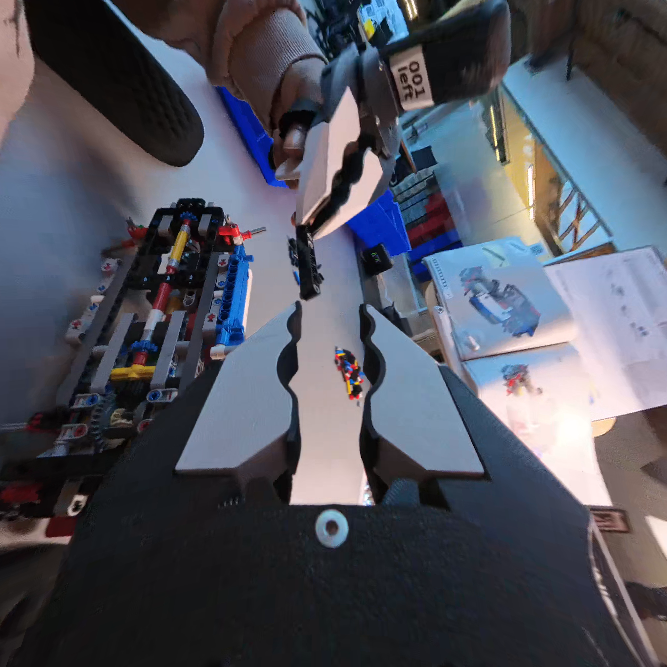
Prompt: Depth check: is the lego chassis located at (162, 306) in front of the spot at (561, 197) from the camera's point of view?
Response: Yes

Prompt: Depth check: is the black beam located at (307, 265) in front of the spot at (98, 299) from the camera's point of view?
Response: Yes

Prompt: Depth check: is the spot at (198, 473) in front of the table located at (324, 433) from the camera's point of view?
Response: Yes

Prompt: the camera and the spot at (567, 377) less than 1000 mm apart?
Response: Yes

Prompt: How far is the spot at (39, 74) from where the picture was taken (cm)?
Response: Roughly 23.0 cm.

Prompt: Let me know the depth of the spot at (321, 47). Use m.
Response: Maybe 4.098 m.

